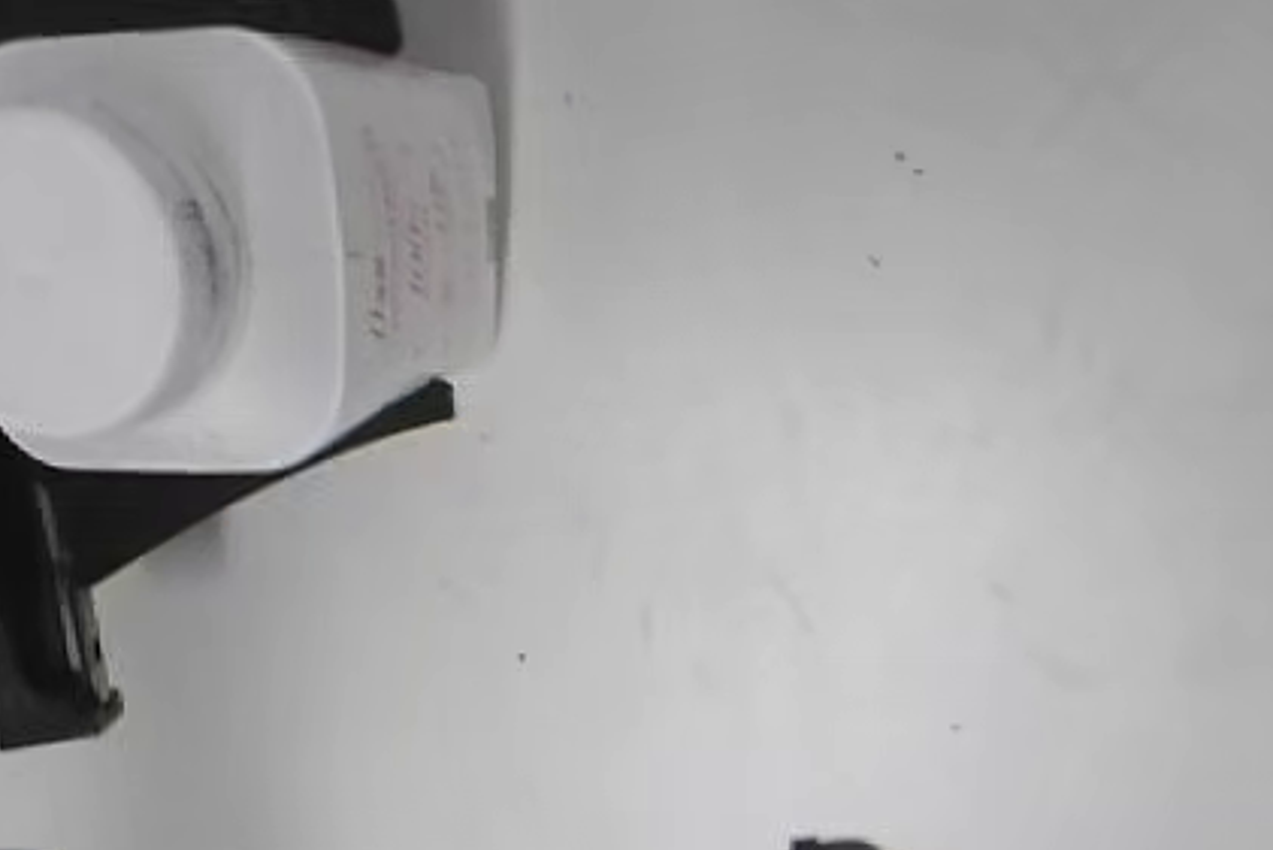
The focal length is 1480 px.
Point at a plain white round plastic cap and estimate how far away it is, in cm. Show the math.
Pixel: (43, 264)
Opposite edges: (46, 110), (46, 434)
Size in the image = 434 − 110 = 324 px
Physical size ≈ 3.8 cm
Depth = focal length × physical size / size in the image = 1480 × 3.8 / 324 = 17.4 cm
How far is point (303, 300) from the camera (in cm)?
19.5
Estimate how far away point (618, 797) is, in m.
0.32
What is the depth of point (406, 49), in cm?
27.7
